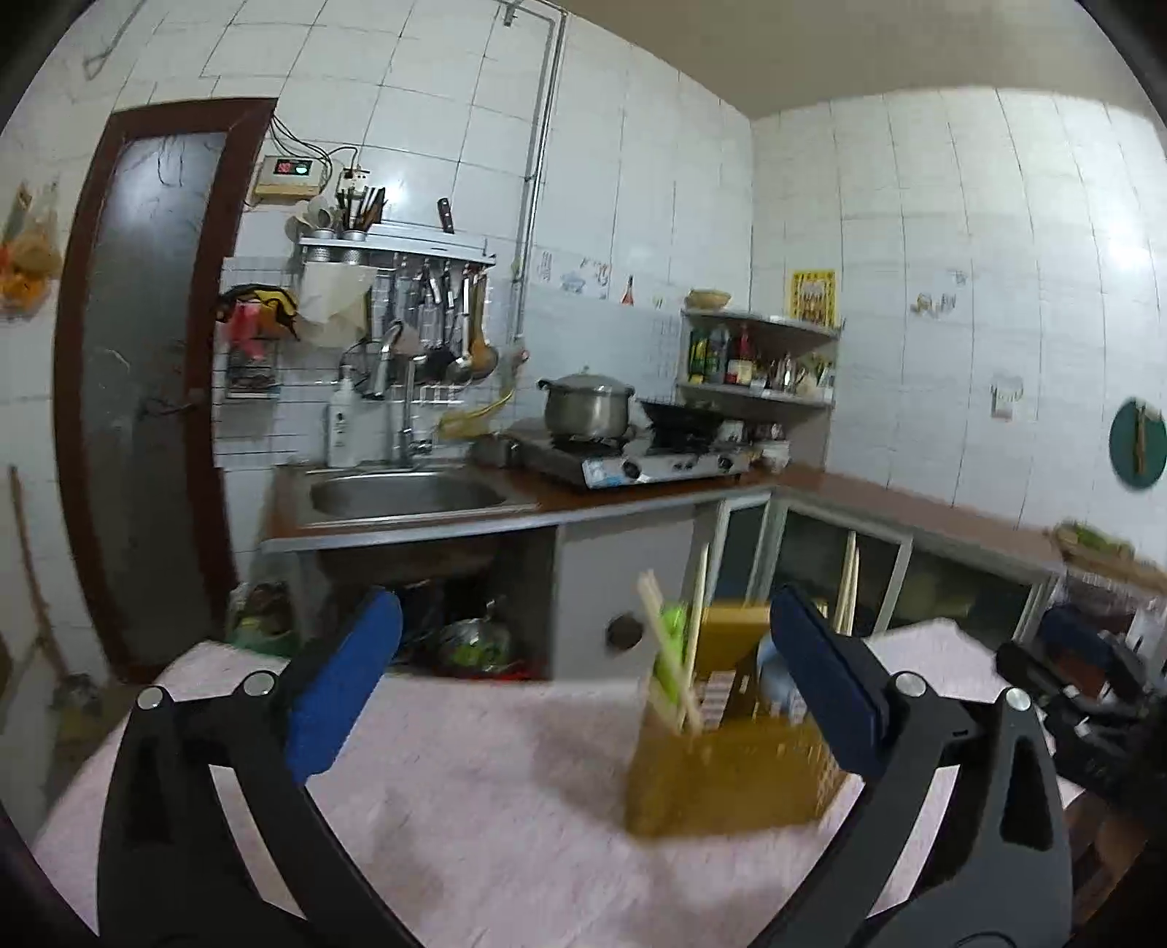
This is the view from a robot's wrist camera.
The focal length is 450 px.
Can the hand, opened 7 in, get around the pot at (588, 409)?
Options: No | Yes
No
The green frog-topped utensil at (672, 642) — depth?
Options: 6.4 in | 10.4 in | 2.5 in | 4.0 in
10.4 in
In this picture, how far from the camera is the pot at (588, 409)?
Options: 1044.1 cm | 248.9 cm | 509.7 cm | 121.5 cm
121.5 cm
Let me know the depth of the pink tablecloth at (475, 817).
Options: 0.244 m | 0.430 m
0.244 m
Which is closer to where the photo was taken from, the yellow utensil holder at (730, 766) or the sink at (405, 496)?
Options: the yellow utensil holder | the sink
the yellow utensil holder
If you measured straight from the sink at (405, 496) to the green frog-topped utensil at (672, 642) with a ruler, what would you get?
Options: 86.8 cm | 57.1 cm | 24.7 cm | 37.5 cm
86.8 cm
